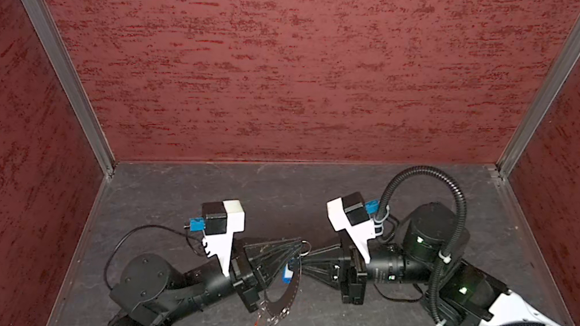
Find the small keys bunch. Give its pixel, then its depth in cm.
(304, 307), 95.2 cm
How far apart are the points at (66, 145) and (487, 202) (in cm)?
113.8
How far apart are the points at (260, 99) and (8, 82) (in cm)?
55.3
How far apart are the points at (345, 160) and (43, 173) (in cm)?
80.3
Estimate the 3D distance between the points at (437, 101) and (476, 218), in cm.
33.0
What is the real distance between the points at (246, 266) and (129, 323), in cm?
16.5
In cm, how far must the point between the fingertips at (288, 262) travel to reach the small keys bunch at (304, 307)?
39.9
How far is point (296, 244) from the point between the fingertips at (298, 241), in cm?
0.7
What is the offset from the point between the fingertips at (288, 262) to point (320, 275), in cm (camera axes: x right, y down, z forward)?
4.4, 1.9, 0.0
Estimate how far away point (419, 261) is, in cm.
53.6
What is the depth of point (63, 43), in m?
0.976
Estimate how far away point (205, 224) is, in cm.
48.2
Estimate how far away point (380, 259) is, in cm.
55.9
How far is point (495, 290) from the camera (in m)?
0.525
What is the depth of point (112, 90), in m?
1.079
